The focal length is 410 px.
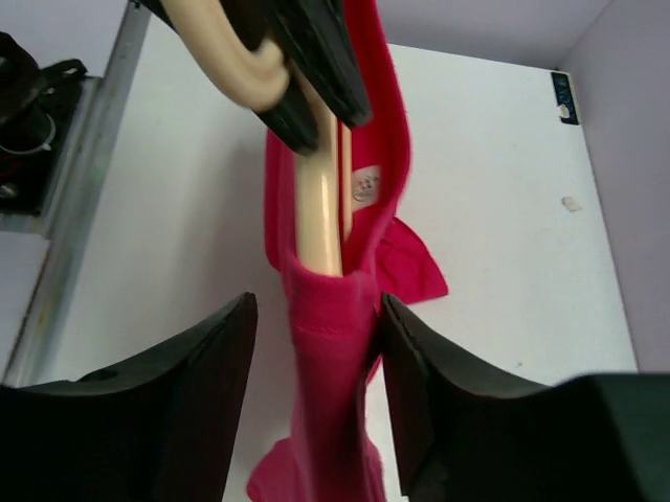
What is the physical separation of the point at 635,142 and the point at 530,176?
0.461 feet

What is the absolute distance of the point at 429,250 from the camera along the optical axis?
543mm

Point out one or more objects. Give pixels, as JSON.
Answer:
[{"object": "white neck label", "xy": [364, 186]}]

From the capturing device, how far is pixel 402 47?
0.669 m

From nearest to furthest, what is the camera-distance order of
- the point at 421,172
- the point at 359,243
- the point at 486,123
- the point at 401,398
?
the point at 401,398, the point at 359,243, the point at 421,172, the point at 486,123

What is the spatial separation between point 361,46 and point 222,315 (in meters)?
0.112

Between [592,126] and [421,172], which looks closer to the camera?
[421,172]

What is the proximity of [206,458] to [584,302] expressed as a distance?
59.1 cm

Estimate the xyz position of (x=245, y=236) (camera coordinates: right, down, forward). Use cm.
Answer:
(-11.1, -2.5, 50.9)

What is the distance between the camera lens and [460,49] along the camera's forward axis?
0.715m

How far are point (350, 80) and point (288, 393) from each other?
409 mm

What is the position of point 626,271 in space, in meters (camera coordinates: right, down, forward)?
(0.403, 0.020, 0.562)

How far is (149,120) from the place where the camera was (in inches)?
21.56

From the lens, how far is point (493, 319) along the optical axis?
523 millimetres

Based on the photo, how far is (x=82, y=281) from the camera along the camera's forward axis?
18.06 inches

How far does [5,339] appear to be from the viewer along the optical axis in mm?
420

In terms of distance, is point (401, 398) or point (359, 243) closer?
point (401, 398)

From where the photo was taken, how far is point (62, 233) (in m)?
0.474
